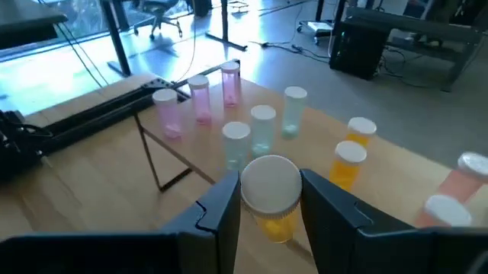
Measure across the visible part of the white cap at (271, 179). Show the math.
Actual span ≈ 2.6 cm
Endpoints: (271, 155), (271, 218)
Apparent span = 218 − 155 = 63 px
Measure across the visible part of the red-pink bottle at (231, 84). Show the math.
Actual span ≈ 6.3 cm
Endpoints: (229, 61), (233, 105)
Apparent span = √((233 − 229)² + (105 − 61)²) = 44 px
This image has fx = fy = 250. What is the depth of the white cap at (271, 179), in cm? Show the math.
Depth = focal length × actual span ÷ apparent span = 250 × 2.6 ÷ 63 = 10.3 cm
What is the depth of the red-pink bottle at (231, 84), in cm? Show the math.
Depth = focal length × actual span ÷ apparent span = 250 × 6.3 ÷ 44 = 35.8 cm
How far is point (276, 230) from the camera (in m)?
0.133
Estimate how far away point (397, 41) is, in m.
2.623
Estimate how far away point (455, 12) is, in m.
2.523
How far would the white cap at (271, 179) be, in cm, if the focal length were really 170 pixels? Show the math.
Depth = focal length × actual span ÷ apparent span = 170 × 2.6 ÷ 63 = 7.0 cm
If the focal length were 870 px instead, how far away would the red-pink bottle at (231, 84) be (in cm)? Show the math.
Depth = focal length × actual span ÷ apparent span = 870 × 6.3 ÷ 44 = 124.6 cm
